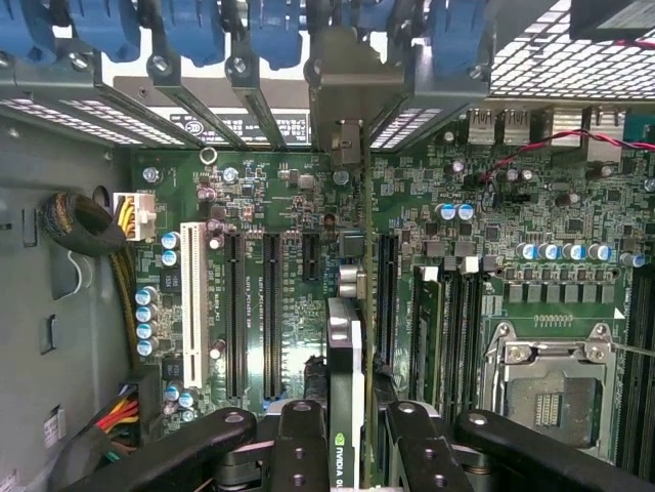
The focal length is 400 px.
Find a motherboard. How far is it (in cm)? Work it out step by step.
Pixel: (501, 277)
Edges: (137, 280), (629, 306)
Size in pixels = sqrt((629 - 137)^2 + (306 - 280)^2) = 493 px
True size: about 27.3 cm
Depth = focal length * true size / size in pixels = 400 * 27.3 / 493 = 22.2 cm
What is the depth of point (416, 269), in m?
0.22
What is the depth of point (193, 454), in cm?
8.3
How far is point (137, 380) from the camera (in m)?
0.20
